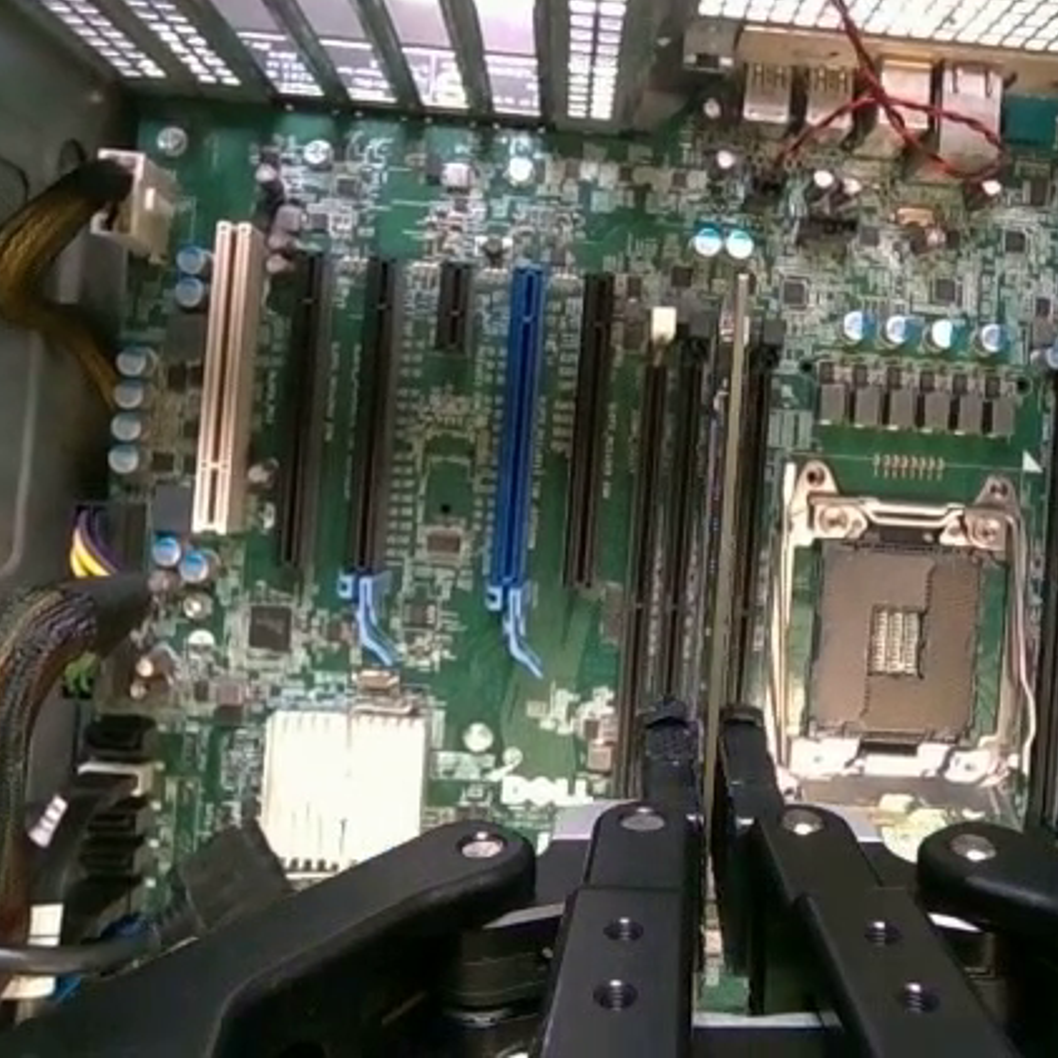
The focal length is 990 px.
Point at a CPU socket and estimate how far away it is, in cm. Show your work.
Pixel: (900, 629)
Edges: (895, 767), (908, 501)
Size in pixels = √((908 − 895)² + (767 − 501)²) = 266 px
True size ≈ 7.9 cm
Depth = focal length × true size ÷ size in pixels = 990 × 7.9 ÷ 266 = 29.4 cm
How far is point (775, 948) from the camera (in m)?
0.10
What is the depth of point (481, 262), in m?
0.29
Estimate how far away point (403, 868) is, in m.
0.10
